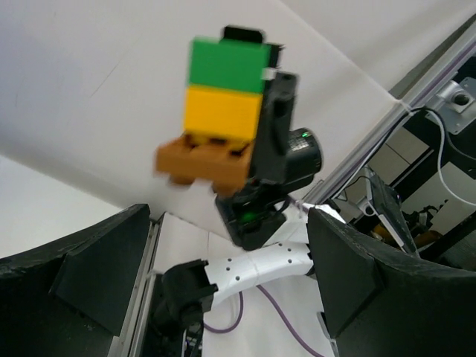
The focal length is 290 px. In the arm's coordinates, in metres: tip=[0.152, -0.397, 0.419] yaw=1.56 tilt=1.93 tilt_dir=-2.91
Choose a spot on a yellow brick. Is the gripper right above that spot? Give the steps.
Yellow brick: at (219, 113)
Going straight down, the gripper lands: below the image
Error right in the image ≈ -0.030 m
Error up in the image ≈ -0.005 m (measured parallel to the ground, though from here the point appears above the landing spot)
Image right, in the arm's axes = (cos(yaw), sin(yaw)) = (cos(1.56), sin(1.56)) = (0.011, 1.000)
Image up, in the arm's axes = (-sin(yaw), cos(yaw)) = (-1.000, 0.011)
Move = error right × image right + error up × image up = -0.030 × (0.011, 1.000) + (-0.005) × (-1.000, 0.011) = (0.005, -0.030) m
Goal = tip + move = (0.152, -0.397) + (0.005, -0.030) = (0.157, -0.427) m
Length of the move = √(0.005² + (-0.030)²) = 0.030 m
Lined up (within 0.02 m)? 0.030 ≥ 0.02, so no
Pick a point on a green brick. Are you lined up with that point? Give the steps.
Green brick: at (225, 63)
Going straight down, the gripper lands: below the image
Error right in the image ≈ -0.038 m
Error up in the image ≈ 0.001 m
Image right, in the arm's axes = (cos(yaw), sin(yaw)) = (cos(1.56), sin(1.56)) = (0.011, 1.000)
Image up, in the arm's axes = (-sin(yaw), cos(yaw)) = (-1.000, 0.011)
Move = error right × image right + error up × image up = -0.038 × (0.011, 1.000) + 0.001 × (-1.000, 0.011) = (-0.001, -0.038) m
Goal = tip + move = (0.152, -0.397) + (-0.001, -0.038) = (0.151, -0.435) m
Length of the move = √((-0.001)² + (-0.038)²) = 0.038 m
Lined up (within 0.02 m)? 0.038 ≥ 0.02, so no
